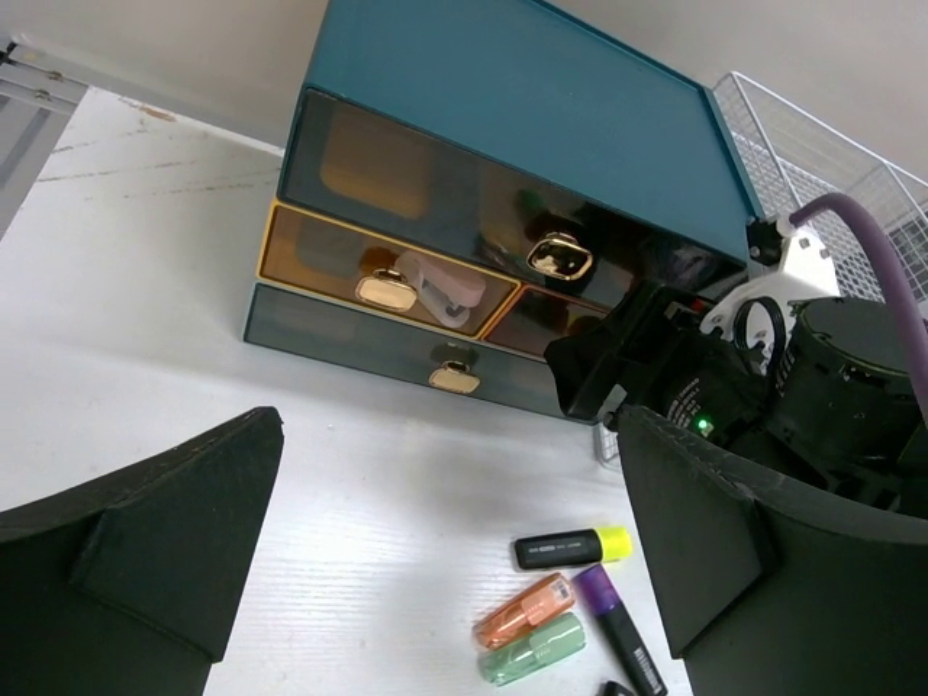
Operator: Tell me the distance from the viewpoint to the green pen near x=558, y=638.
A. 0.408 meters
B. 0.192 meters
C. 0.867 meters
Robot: A
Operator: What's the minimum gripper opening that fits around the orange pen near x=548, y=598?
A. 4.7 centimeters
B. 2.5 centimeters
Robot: B
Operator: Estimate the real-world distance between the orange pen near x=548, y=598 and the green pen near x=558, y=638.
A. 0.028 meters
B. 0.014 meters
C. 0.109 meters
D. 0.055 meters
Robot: A
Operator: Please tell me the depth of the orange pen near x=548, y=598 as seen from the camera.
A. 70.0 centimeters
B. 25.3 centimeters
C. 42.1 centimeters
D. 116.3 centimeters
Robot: C
